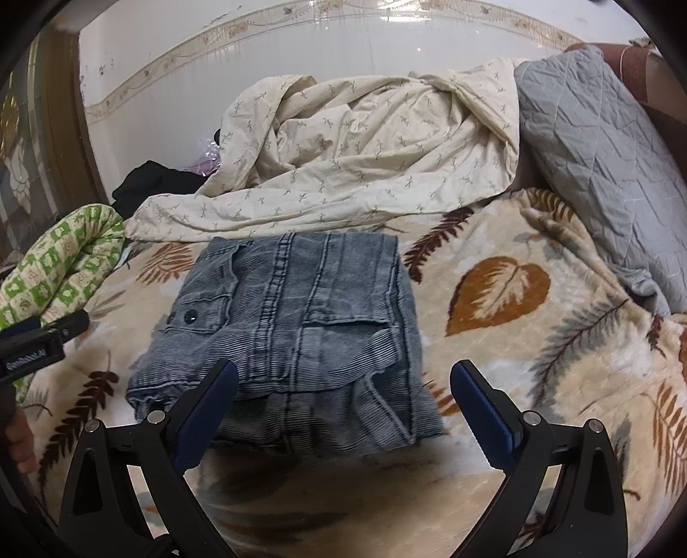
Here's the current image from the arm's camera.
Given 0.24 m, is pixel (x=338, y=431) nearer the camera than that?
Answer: yes
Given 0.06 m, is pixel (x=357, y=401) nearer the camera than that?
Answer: no
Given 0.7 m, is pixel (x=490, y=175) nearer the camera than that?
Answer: yes
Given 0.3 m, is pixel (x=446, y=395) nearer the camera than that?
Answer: yes
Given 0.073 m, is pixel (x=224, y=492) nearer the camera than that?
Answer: no
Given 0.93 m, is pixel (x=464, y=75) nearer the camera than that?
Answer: yes
